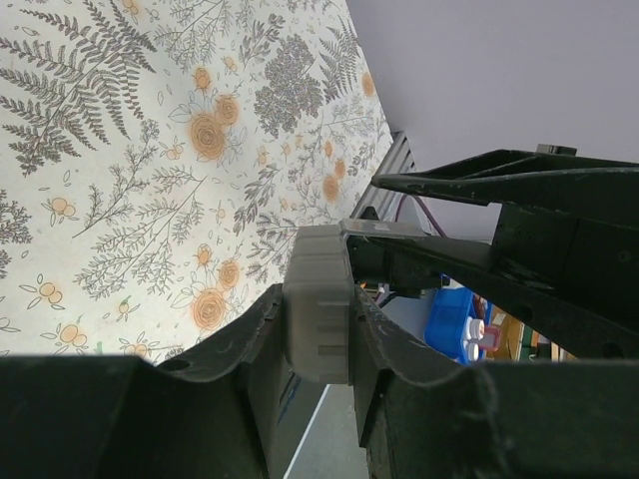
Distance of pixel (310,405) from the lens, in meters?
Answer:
0.520
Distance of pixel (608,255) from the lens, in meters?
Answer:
0.156
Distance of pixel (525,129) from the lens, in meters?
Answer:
0.674
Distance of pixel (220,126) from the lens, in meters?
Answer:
0.399
